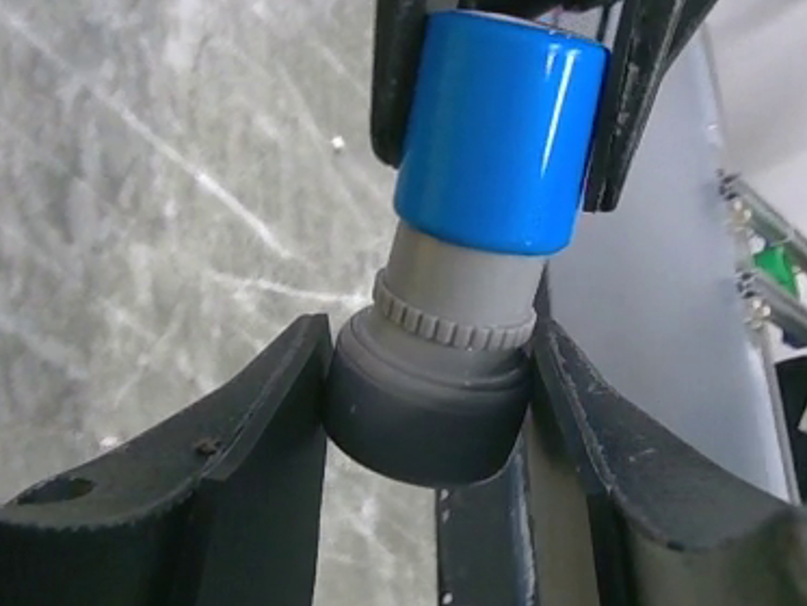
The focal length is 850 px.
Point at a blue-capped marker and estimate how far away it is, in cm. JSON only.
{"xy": [431, 364], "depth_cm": 12.2}
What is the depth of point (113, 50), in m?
0.361
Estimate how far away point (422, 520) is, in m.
0.429
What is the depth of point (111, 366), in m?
0.319
